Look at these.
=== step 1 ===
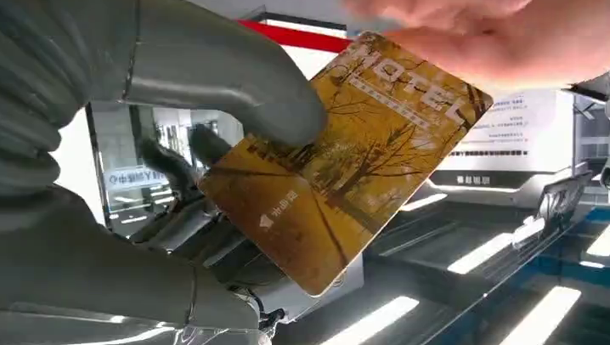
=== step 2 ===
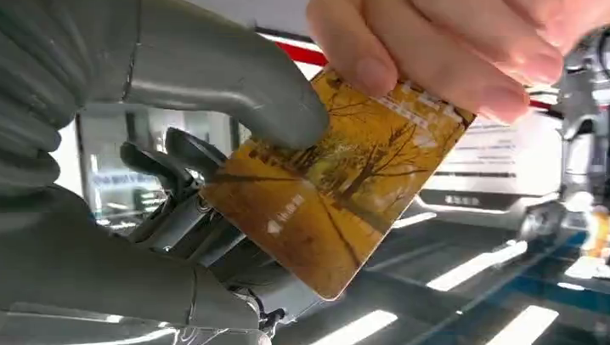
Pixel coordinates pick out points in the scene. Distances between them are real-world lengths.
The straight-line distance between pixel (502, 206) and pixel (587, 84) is 21 feet.
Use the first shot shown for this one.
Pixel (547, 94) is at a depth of 21 feet.
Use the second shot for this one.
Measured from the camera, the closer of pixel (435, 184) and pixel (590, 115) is pixel (590, 115).
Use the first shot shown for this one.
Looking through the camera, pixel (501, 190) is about 24 feet away.
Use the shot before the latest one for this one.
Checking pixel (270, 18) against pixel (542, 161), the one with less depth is pixel (270, 18).
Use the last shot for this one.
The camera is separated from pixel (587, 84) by 5 feet.
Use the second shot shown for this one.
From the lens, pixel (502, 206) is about 23 feet away.
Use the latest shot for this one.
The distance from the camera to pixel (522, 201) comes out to 22 feet.
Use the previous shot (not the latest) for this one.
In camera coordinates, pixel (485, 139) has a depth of 24 feet.
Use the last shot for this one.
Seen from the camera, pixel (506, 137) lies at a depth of 23 feet.
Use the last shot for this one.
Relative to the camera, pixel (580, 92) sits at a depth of 5 feet.
